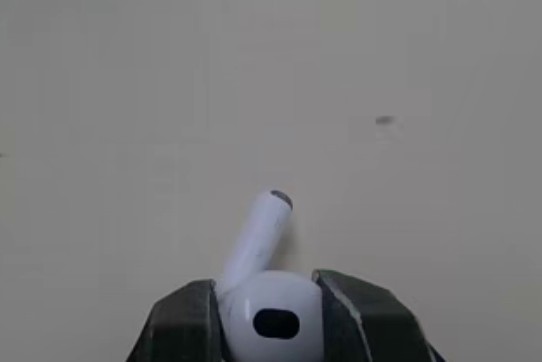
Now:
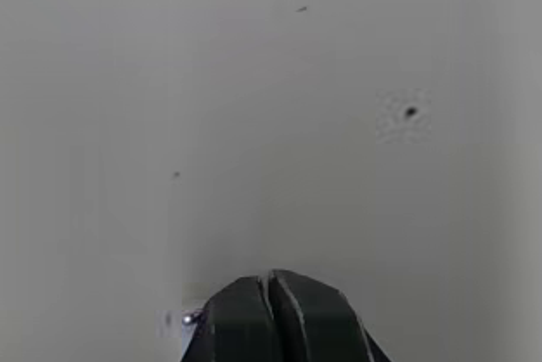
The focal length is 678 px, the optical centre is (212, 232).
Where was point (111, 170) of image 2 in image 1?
[116, 152]
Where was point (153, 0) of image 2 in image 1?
[159, 24]
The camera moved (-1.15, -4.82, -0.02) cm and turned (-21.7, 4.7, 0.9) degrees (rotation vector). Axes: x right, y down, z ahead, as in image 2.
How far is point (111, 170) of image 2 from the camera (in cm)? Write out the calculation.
Match in image 1: (116, 152)
Lens distortion: small
With the camera's turn undone = (116, 152) rotated by (21.7, -4.7, -0.9) degrees = (38, -137)
Parallax in y = -137 - 170 = -307 px
Pixels from centre = -137 - 232 = -369 px
Depth = (focal length * move down - pixels from centre * move ahead) / parallax = (678 * (-4.82) - (-369) * (-0.02)) / (-307) = (-3267.96 - 7.38) / (-307) = -3275.34 / (-307) = 10.7 cm
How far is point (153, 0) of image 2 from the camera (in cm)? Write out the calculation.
Match in image 1: (159, 24)
Lens distortion: small
With the camera's turn undone = (159, 24) rotated by (21.7, -4.7, -0.9) degrees = (77, -316)
Parallax in y = -316 - 0 = -316 px
Pixels from centre = -316 - 232 = -548 px
Depth = (focal length * move down - pixels from centre * move ahead) / parallax = (678 * (-4.82) - (-548) * (-0.02)) / (-316) = (-3267.96 - 10.96) / (-316) = -3278.92 / (-316) = 10.4 cm
